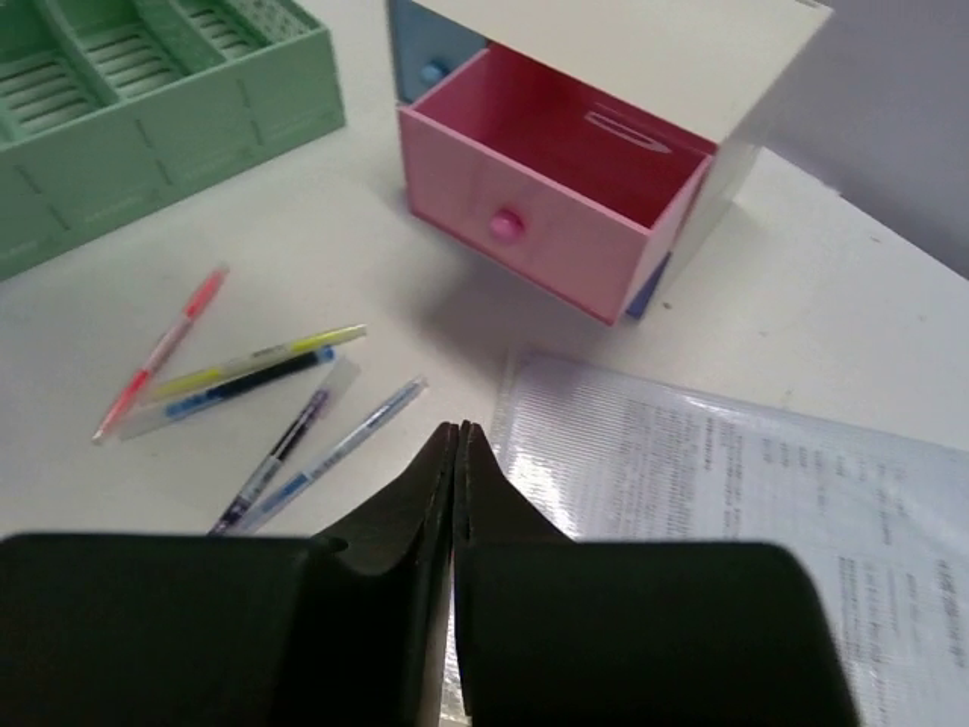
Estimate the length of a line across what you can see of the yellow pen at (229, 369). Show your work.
Actual size ~ 15.2 cm
Endpoints: (145, 397), (365, 326)
Size in pixels = sqrt((365 - 145)**2 + (397 - 326)**2) = 231 px
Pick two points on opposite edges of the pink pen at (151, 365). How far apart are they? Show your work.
Actual size ~ 15.1 cm
Endpoints: (95, 442), (224, 267)
Size in pixels = sqrt((224 - 95)**2 + (442 - 267)**2) = 217 px
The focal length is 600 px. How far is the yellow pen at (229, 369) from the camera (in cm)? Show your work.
Depth = focal length * actual size / size in pixels = 600 * 15.2 / 231 = 39.5 cm
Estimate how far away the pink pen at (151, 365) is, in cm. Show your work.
Depth = focal length * actual size / size in pixels = 600 * 15.1 / 217 = 41.8 cm
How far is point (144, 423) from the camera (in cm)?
37.9
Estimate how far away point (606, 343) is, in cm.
42.7
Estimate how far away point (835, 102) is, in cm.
50.1
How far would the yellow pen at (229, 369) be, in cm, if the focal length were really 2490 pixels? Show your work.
Depth = focal length * actual size / size in pixels = 2490 * 15.2 / 231 = 163.8 cm
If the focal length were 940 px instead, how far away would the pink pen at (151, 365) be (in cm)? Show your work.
Depth = focal length * actual size / size in pixels = 940 * 15.1 / 217 = 65.4 cm
